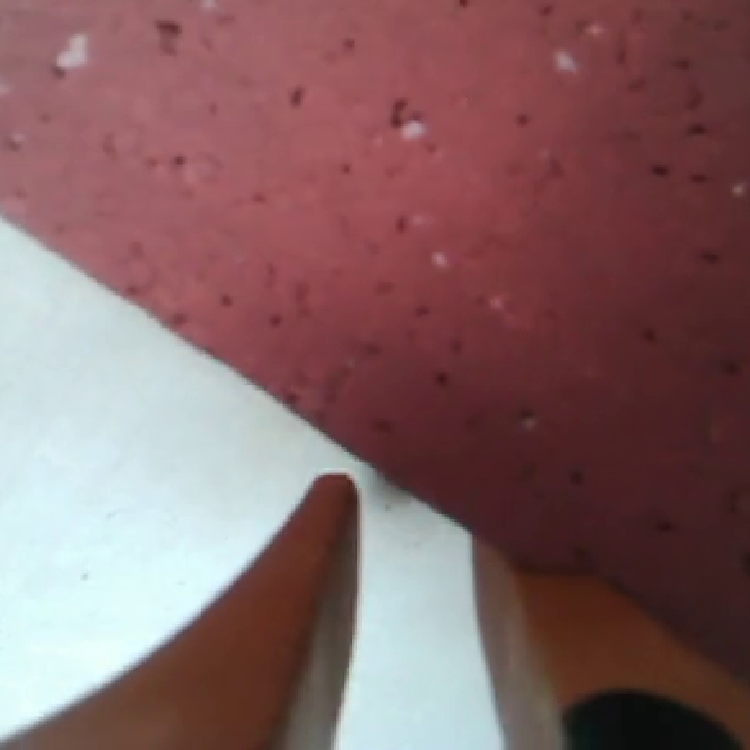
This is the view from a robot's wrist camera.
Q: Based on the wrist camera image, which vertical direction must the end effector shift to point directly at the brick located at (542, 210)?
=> Up
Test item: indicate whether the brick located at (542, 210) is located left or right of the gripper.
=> Right
